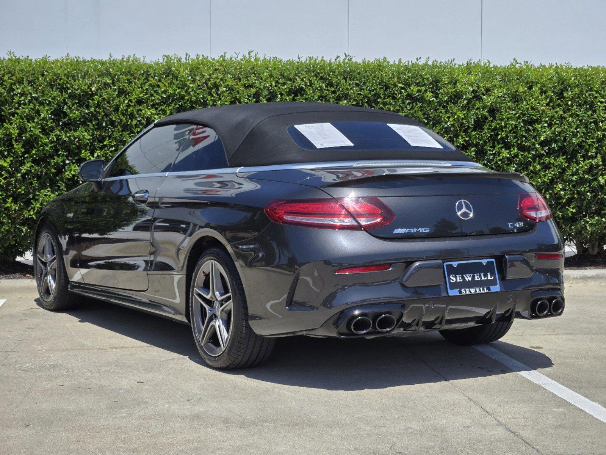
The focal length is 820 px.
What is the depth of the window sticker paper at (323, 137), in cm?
499.2
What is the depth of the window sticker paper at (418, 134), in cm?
533.2
